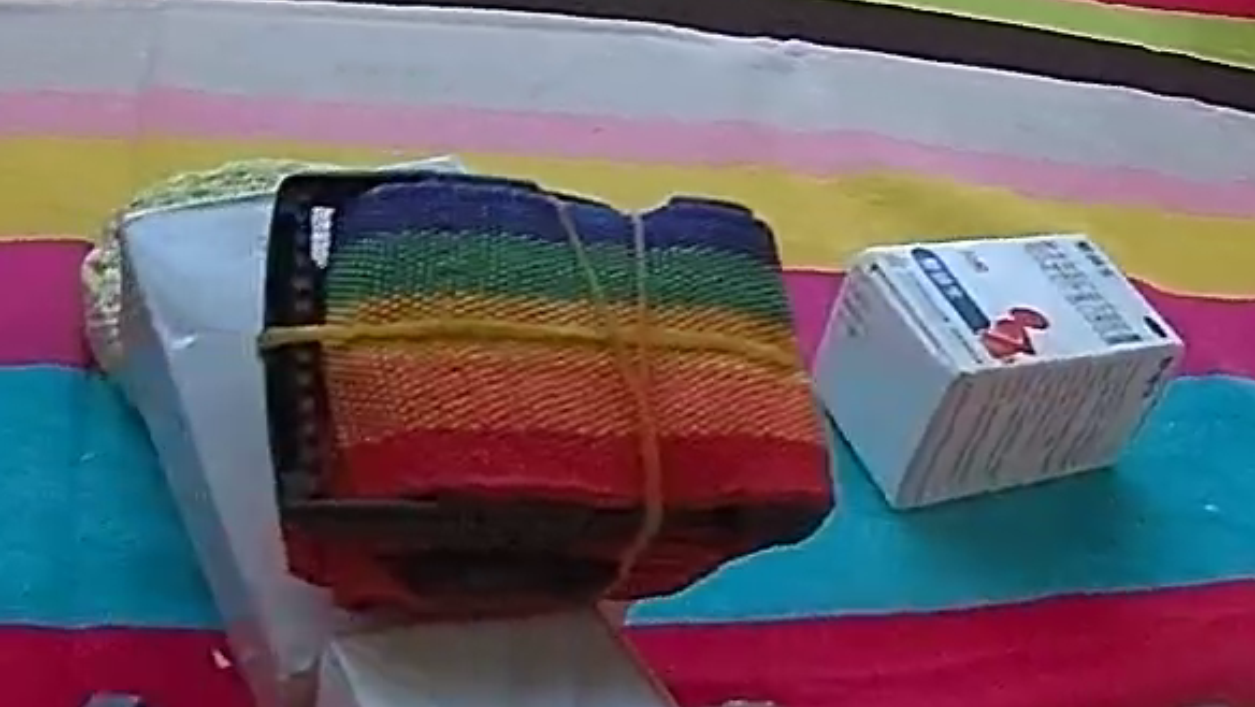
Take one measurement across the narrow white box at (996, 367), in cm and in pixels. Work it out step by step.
True size ≈ 5.3 cm
Endpoints: (970, 242), (1022, 484)
Apparent size = √((1022 - 970)² + (484 - 242)²) = 248 px
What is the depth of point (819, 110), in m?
0.394
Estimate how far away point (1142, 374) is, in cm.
27.3
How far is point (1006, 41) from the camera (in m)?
0.476
